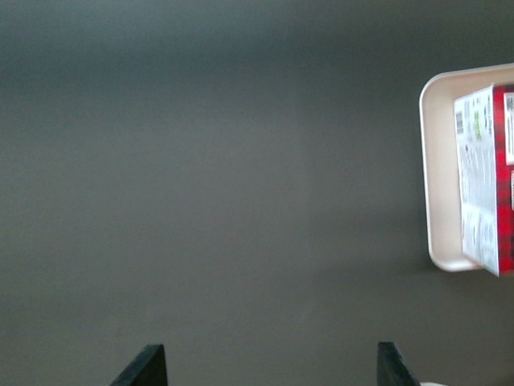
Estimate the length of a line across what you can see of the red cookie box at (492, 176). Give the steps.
Physical span ≈ 20.9 cm
Edges: (491, 86), (494, 273)
Span in the image = √((494 − 491)² + (273 − 86)²) = 187 px
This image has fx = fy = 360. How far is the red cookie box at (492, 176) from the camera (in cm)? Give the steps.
Distance from the camera = focal length × physical span ÷ span in the image = 360 × 20.9 ÷ 187 = 40.2 cm
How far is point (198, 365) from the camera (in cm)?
57.1
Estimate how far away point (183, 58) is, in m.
0.485
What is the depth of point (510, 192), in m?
0.393
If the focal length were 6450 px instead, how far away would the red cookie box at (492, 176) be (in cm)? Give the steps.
Distance from the camera = focal length × physical span ÷ span in the image = 6450 × 20.9 ÷ 187 = 720.9 cm
